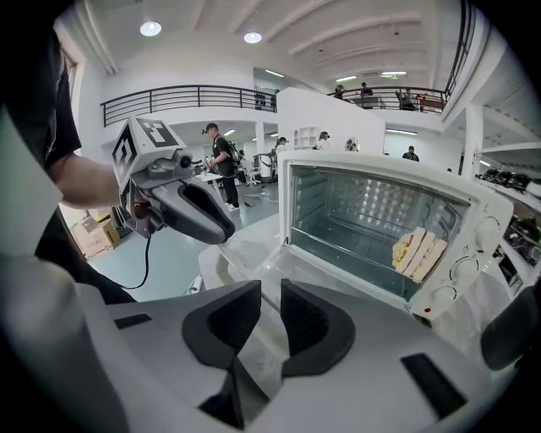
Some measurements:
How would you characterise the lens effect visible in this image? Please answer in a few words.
Wide-angle fisheye distortion with dark corners
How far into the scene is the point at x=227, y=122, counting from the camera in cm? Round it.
Roughly 369 centimetres.
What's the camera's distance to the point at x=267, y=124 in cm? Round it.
The point at x=267, y=124 sits about 452 centimetres away.
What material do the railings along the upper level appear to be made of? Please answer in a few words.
Dark painted metal
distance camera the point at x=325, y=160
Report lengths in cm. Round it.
The camera is 19 centimetres from the point at x=325, y=160.
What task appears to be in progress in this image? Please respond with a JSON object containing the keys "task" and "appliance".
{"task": "using hand-held grippers to handle food at an appliance", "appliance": "white countertop oven"}
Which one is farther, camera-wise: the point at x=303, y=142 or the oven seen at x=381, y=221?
The point at x=303, y=142.
